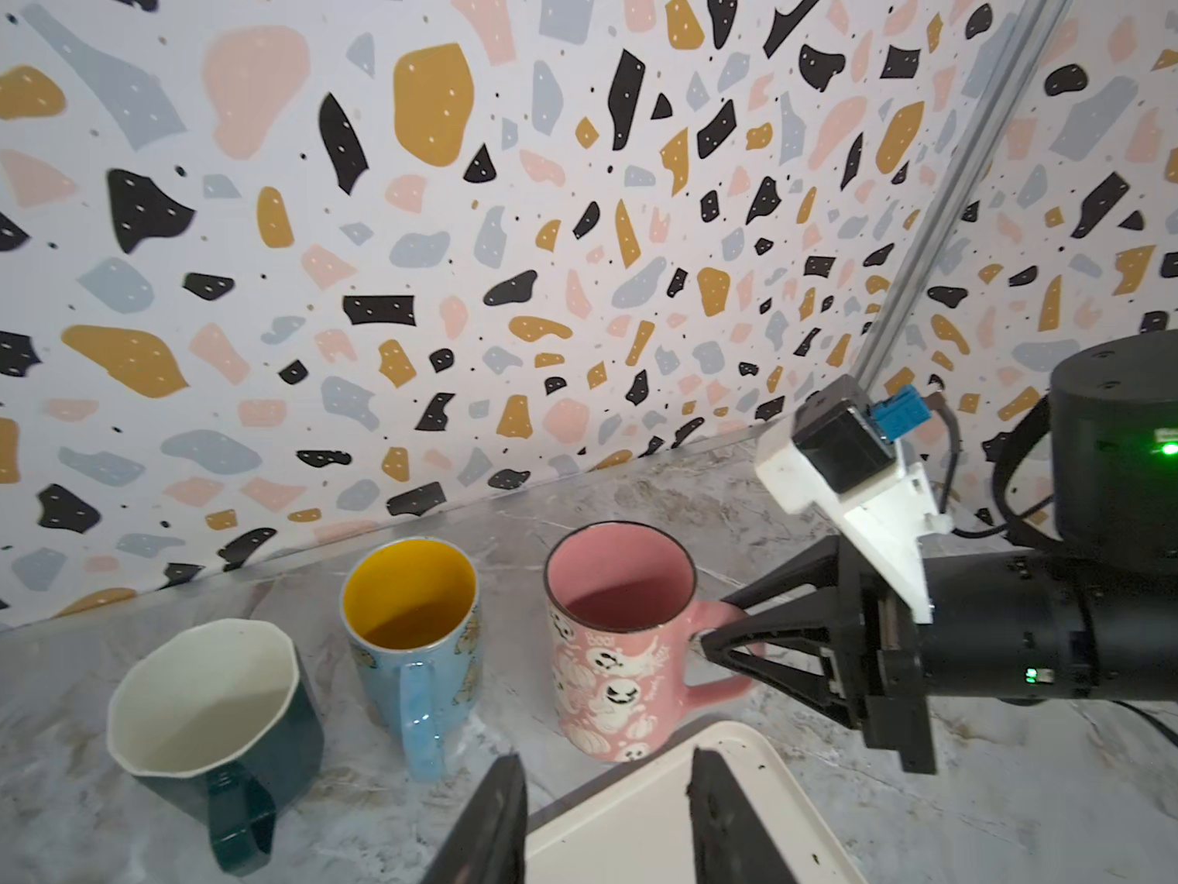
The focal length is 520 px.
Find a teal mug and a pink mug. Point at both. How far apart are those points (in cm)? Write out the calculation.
Teal mug: pixel (214, 724), depth ≈ 31.4 cm
Pink mug: pixel (627, 611), depth ≈ 35.3 cm
Gap in the image plane ≈ 25.7 cm
Depth gap = 35.3 − 31.4 = 3.9 cm
Total distance = √(gap in the image plane² + depth gap²) = √(25.7² + 3.9²) = 26.0 cm
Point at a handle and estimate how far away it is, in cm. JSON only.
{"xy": [240, 805], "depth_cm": 25.3}
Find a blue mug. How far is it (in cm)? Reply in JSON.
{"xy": [410, 592], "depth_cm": 37.2}
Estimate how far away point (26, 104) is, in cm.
26.0
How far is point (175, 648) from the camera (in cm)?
28.8
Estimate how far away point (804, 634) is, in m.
0.234
